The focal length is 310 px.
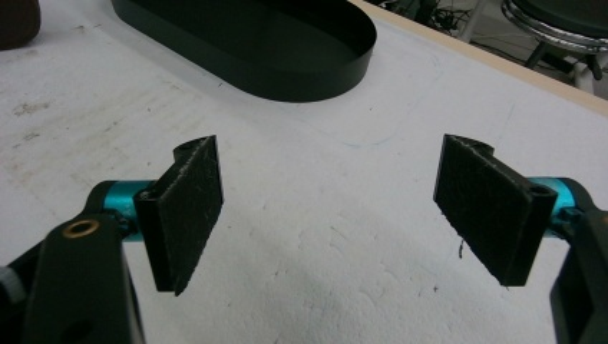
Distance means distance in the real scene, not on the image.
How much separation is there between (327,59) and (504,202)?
0.814 feet

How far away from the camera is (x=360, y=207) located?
19.7cm

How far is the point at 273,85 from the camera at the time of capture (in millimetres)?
243

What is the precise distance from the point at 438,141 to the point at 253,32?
210 mm

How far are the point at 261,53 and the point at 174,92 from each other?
0.092m

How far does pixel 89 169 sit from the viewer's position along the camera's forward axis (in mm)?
194

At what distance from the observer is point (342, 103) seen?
0.853 feet

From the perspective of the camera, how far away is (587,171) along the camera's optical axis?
239 millimetres

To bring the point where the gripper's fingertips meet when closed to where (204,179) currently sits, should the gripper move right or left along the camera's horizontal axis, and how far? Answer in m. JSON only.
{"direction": "left", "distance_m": 0.039}

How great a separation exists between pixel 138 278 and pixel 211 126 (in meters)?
0.114

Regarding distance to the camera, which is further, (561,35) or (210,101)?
(561,35)

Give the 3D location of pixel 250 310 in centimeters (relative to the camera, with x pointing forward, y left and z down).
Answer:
(15.3, 2.6, 6.8)

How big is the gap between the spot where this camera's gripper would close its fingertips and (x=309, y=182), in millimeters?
93

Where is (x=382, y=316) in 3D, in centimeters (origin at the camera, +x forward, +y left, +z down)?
(15.7, -4.0, 7.3)

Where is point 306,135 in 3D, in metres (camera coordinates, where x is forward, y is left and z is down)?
(0.233, -0.002, -0.027)

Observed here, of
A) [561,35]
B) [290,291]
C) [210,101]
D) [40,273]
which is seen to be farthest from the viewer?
[561,35]

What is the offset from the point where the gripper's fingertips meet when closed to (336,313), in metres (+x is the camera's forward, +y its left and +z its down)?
(0.043, -0.008, 0.064)

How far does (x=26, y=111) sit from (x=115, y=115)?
60 millimetres

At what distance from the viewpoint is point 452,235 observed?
0.625 ft

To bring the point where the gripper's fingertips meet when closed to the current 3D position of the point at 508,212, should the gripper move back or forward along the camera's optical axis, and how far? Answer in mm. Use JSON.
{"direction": "back", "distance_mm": 34}

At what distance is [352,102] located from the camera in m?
0.262

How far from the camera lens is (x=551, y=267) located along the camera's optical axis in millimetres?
184

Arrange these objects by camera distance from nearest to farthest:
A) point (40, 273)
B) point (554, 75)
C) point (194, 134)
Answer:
point (40, 273)
point (194, 134)
point (554, 75)

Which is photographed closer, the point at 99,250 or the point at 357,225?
the point at 99,250

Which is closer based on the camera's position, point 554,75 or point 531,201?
point 531,201

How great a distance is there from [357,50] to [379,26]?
7.0 centimetres

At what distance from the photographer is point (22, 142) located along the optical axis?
20.3cm
